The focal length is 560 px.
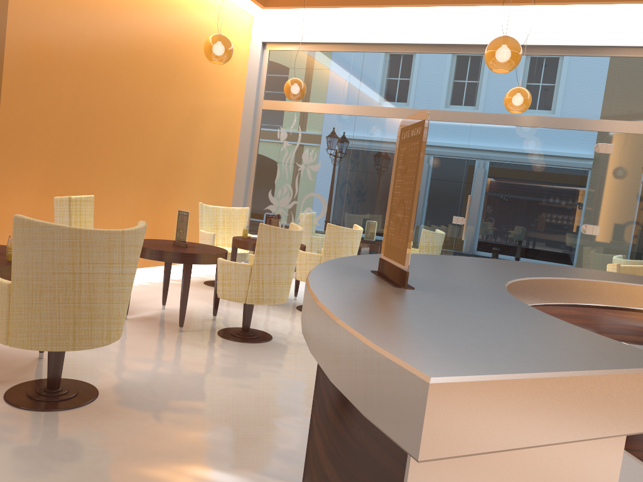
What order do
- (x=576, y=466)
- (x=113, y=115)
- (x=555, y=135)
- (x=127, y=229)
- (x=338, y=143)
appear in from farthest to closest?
(x=338, y=143), (x=555, y=135), (x=113, y=115), (x=127, y=229), (x=576, y=466)

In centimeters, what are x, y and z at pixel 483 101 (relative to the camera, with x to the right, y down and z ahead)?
(212, -183, 731)

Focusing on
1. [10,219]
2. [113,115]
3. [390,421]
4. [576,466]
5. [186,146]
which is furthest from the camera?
[186,146]

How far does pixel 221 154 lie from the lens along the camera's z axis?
829 centimetres

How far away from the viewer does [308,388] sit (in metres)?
3.73

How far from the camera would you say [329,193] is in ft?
26.9

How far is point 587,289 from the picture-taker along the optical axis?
2142 mm

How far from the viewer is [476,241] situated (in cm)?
739

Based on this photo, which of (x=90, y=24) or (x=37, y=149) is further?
(x=90, y=24)

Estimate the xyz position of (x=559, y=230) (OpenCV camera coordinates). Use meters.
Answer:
(2.99, -0.13, 6.99)

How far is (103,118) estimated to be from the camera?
612 cm

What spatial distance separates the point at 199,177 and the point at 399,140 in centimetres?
672

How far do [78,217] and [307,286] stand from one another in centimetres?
470

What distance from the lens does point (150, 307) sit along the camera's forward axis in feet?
17.8

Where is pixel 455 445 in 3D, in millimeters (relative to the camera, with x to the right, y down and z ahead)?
(156, 239, 648)

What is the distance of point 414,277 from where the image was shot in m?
1.50

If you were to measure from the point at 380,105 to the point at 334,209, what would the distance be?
162 cm

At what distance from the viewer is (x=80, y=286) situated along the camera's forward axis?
277 centimetres

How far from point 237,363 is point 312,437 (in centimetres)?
299

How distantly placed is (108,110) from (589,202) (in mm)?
5775

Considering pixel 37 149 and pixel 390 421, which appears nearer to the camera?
pixel 390 421

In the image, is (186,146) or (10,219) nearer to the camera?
(10,219)

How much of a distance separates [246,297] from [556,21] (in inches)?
208
